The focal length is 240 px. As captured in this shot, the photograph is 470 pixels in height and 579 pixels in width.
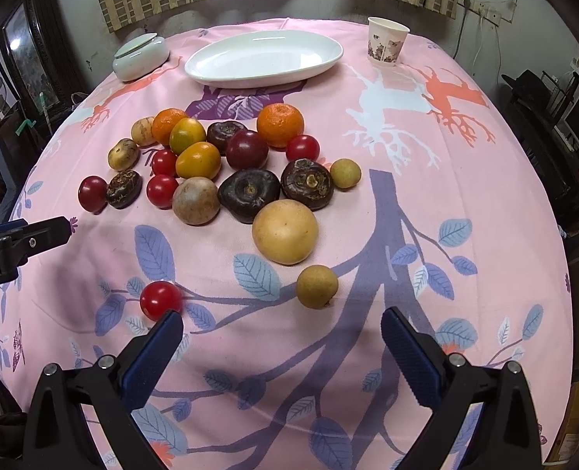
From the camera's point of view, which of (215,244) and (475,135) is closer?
(215,244)

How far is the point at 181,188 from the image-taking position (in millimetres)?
176

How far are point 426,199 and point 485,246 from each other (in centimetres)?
7.7

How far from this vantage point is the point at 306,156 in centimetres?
19.9

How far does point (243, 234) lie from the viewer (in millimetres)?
187

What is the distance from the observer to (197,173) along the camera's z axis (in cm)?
19.2

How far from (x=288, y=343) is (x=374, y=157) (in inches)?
7.25

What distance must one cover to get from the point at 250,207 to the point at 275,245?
41 mm

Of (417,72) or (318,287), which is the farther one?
(417,72)

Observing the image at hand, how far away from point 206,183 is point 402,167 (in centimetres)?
18.3

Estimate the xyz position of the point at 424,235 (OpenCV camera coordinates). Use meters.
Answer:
(0.115, 0.000, 0.180)

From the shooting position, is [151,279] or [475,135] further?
[475,135]

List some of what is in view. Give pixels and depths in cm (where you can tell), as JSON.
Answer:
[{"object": "white oval plate", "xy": [264, 58], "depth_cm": 32.8}, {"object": "lone red tomato", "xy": [160, 300], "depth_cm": 14.0}, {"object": "small tan fruit", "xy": [317, 286], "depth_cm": 14.7}, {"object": "lidded pale green ceramic jar", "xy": [140, 58]}, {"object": "paper cup", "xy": [386, 41]}]

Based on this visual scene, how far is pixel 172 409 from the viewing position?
0.12 metres

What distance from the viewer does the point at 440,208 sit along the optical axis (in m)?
0.19

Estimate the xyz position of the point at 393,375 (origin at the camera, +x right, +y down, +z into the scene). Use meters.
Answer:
(0.073, 0.096, 0.134)

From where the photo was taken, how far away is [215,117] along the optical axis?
0.26 m

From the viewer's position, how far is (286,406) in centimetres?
12.9
